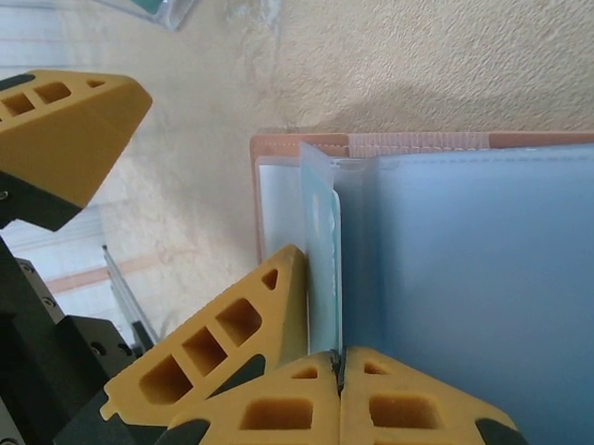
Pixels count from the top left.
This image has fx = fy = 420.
Name the horizontal side of the gripper, as seen in the picture, where the broad blue-grey leaf near (515, 284) is.
Options: right | left
right

Tell me if the fingertips are on the left or right side of the box near (162, 4) as seen in the image.
Options: right | left
right

If the goal is to widen the gap to the broad blue-grey leaf near (515, 284), should the gripper travel up or down in the image?
Options: up | down
down

Is the straight-line distance between the gripper's fingertips and the thin teal card near (321, 252) at most 2 cm?
Options: Yes | No
No

Which is true of the thin teal card near (321, 252) compared with the box near (162, 4): it is farther from the camera, or it is closer to the camera?
Options: farther | closer
closer

Should the gripper be moved down or up in the picture so that it moves toward the box near (162, 4)?
Options: down | up
up

If the broad blue-grey leaf near (515, 284) were pushed to the box near (162, 4), would it move closer to the viewer or farther from the viewer?
Options: closer | farther
farther

